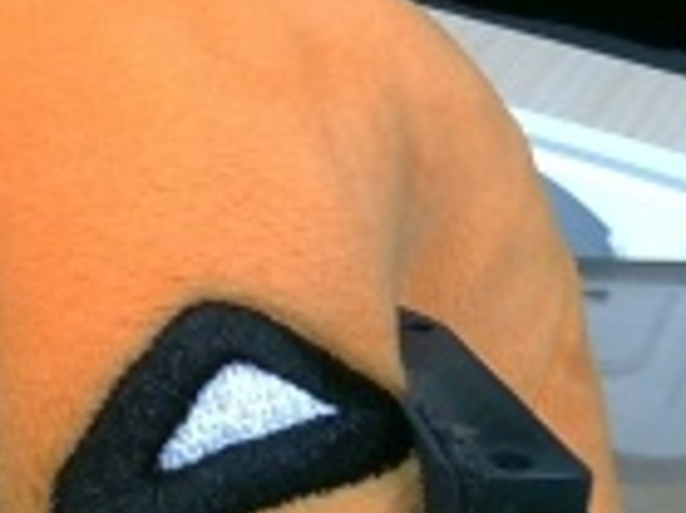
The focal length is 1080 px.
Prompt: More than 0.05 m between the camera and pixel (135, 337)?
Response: Yes

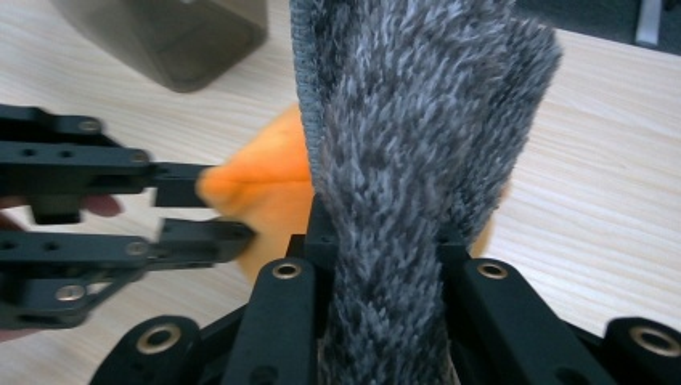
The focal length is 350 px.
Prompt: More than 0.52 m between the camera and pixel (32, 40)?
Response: No

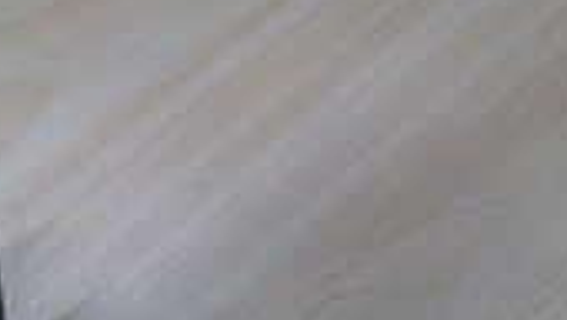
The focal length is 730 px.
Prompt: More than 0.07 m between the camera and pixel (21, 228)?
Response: Yes

